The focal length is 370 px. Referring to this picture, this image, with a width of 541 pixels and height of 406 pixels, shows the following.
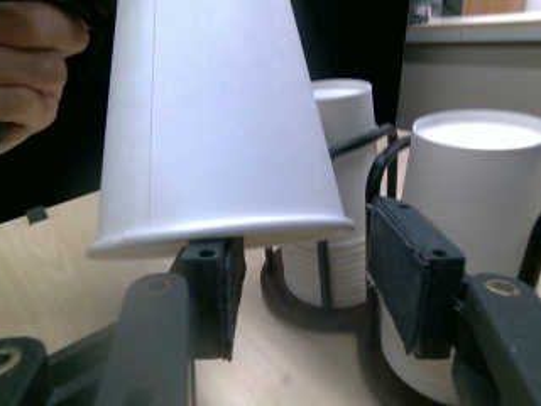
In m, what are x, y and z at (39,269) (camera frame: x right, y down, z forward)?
(-0.225, 0.065, 0.360)

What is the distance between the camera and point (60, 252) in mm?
383

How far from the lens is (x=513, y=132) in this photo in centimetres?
14.9

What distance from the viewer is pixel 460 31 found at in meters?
1.44

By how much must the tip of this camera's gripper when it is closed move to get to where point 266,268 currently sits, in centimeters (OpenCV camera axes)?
(-1.4, 4.7, 18.9)

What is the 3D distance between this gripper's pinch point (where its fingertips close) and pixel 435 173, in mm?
68

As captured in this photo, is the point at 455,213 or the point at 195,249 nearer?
the point at 195,249

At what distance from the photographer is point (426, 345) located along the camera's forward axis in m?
0.07

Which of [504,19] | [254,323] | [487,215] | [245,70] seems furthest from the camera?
[504,19]

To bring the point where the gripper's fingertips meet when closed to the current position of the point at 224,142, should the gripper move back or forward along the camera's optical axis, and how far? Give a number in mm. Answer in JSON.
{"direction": "back", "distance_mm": 28}

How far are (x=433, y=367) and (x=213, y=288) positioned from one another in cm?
15.3

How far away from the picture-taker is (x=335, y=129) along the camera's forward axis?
0.667 ft

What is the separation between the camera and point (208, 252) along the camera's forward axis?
0.07m

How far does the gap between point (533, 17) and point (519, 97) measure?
0.27 m

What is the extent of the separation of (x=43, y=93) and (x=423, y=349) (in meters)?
0.19

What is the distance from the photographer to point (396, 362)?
0.20 meters

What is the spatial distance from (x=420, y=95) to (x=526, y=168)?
1723 millimetres

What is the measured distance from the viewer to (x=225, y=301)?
0.236ft

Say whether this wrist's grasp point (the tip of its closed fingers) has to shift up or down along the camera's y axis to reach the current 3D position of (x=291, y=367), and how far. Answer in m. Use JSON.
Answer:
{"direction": "down", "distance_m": 0.096}

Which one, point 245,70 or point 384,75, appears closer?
point 245,70

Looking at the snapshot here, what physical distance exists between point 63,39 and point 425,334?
18.3cm

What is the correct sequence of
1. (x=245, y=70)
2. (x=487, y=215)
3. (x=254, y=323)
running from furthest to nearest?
(x=254, y=323)
(x=487, y=215)
(x=245, y=70)

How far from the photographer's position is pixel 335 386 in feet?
0.69

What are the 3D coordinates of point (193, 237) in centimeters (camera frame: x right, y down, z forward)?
(-1.6, 0.7, 7.5)

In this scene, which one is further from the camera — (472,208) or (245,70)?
(472,208)

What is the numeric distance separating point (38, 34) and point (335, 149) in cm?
14.5

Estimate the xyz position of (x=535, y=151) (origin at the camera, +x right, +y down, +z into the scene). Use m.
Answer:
(0.096, -0.019, 0.131)
